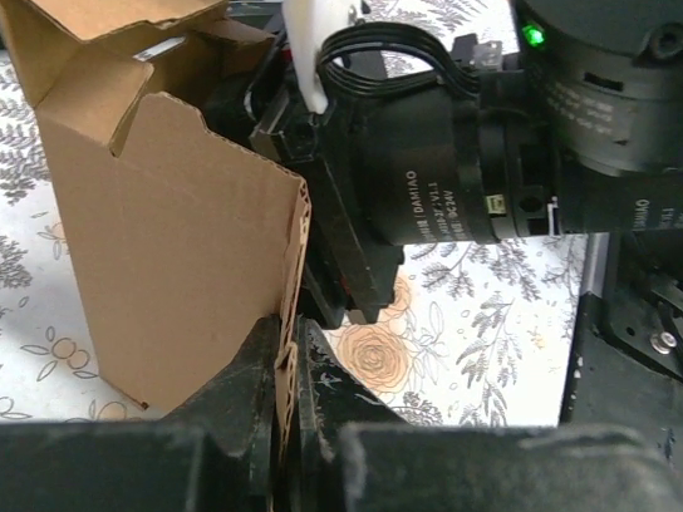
### Which is nearer to the camera, would you say: the spot at pixel (443,451) or the spot at pixel (573,43)? Answer in JSON.
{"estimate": "spot at pixel (443,451)"}

### Determine whether the spot at pixel (619,141) is positioned farther from the camera than the spot at pixel (25,151). Answer in JSON.
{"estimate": false}

### Which is closer to where the photo was taken from, the spot at pixel (537,14) or the spot at pixel (624,222)? Answer in JSON.
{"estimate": "spot at pixel (537,14)"}

### distance from camera to the spot at pixel (214,232) in cm? Answer in JSON.
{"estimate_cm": 13.8}

### How far are the spot at pixel (214,232) and the spot at pixel (573,43) from each other in cm? Answer in JSON.
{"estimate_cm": 9.3}

